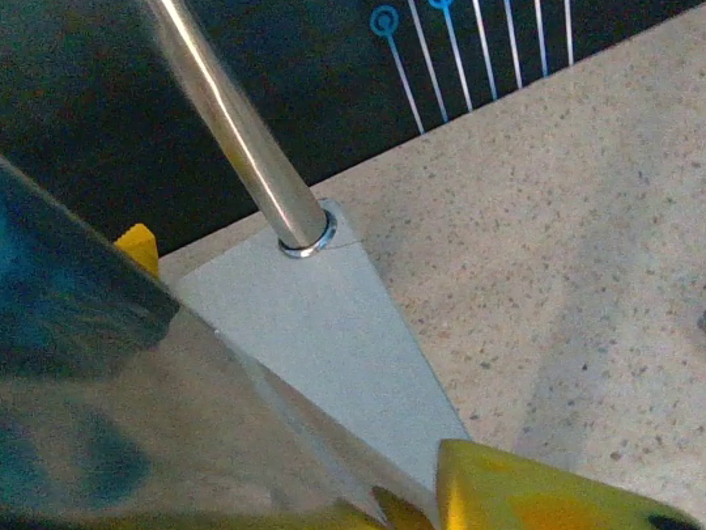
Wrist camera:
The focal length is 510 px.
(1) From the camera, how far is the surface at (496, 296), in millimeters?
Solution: 268 millimeters
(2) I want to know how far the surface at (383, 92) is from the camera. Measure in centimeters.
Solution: 34.2 centimeters
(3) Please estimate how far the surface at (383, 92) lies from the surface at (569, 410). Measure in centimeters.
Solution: 22.7 centimeters
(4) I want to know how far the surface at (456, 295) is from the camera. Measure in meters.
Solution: 0.277 meters
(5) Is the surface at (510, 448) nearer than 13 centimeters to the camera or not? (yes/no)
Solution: No
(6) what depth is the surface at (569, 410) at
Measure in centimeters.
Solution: 22.1 centimeters
